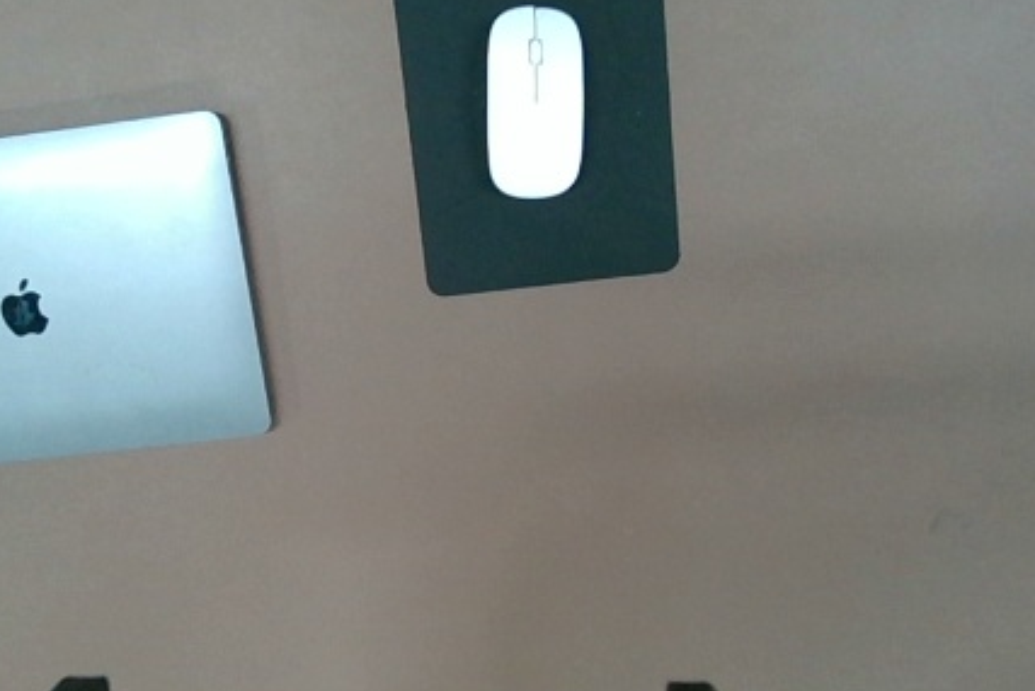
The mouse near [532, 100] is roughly 6 centimetres across.
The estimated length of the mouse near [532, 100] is 11 centimetres.
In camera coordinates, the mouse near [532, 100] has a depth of 56 centimetres.
